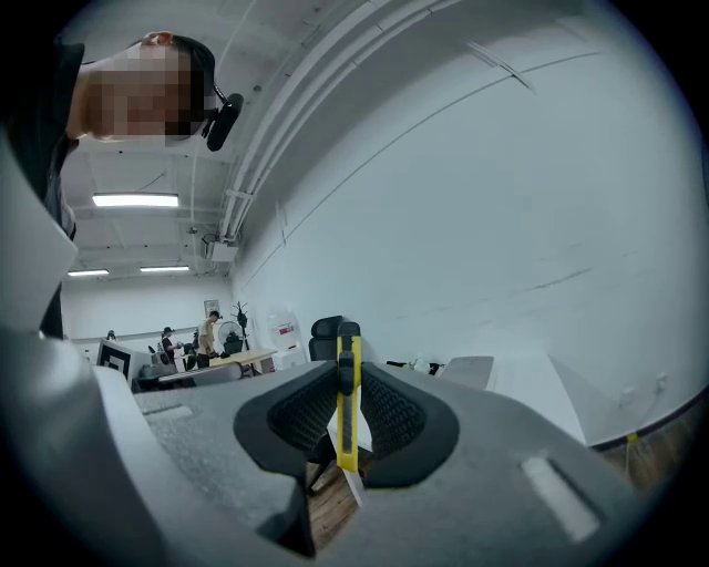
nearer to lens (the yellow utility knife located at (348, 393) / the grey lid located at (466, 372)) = yellow utility knife
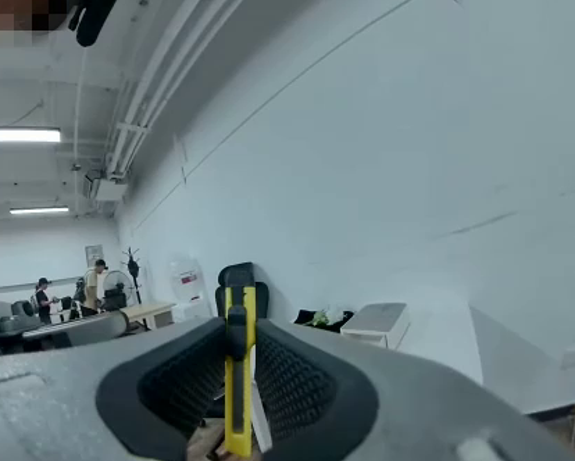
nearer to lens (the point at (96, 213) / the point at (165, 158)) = point at (165, 158)
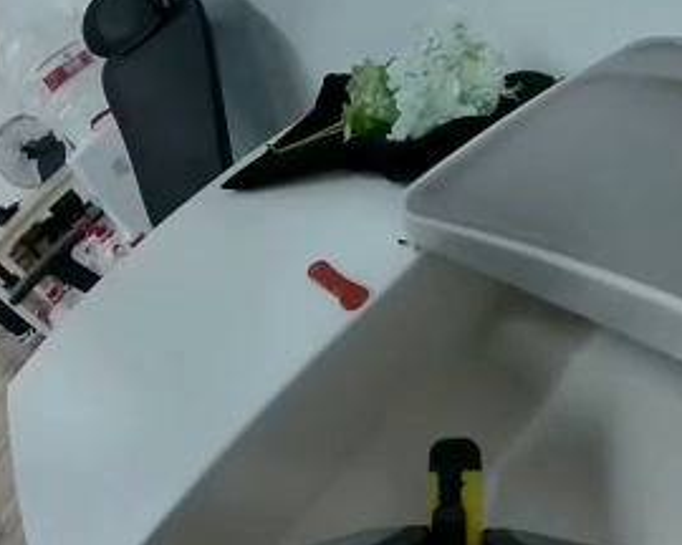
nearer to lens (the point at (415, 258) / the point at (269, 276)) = point at (415, 258)
